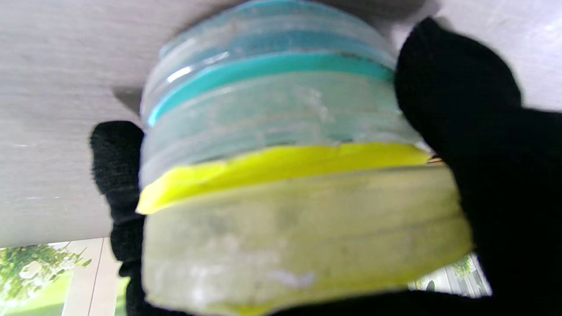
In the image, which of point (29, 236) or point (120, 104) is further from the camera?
point (29, 236)

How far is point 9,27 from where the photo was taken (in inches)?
2.02

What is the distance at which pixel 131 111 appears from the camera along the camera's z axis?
0.288ft

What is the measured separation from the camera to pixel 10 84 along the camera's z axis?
2.63 inches

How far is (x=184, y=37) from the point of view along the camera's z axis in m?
0.061

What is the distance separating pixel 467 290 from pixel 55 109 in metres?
1.069

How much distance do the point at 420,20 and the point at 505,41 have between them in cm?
3.8

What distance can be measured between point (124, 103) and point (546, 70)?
16.8 centimetres

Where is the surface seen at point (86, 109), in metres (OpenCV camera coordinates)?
(-0.069, -0.016, 0.082)

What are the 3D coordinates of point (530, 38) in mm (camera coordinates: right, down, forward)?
(81, -39, 77)

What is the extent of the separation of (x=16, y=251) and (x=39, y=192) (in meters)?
0.514

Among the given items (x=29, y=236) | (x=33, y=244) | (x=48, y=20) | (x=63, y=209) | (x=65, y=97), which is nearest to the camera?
(x=48, y=20)

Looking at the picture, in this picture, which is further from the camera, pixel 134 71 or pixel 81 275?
pixel 81 275

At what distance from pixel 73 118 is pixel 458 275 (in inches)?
41.12

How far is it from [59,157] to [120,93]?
7.0 centimetres

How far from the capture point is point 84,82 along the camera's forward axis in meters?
0.071

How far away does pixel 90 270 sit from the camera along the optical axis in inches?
19.02

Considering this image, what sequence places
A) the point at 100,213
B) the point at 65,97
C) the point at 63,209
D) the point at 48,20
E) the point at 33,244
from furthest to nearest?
the point at 33,244
the point at 100,213
the point at 63,209
the point at 65,97
the point at 48,20

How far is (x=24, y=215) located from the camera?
8.57 inches

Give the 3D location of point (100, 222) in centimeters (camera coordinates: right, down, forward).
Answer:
(-24.8, 9.0, 31.8)

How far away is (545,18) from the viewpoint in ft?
0.229

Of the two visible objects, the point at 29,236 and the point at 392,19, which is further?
the point at 29,236

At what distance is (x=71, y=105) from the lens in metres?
0.080
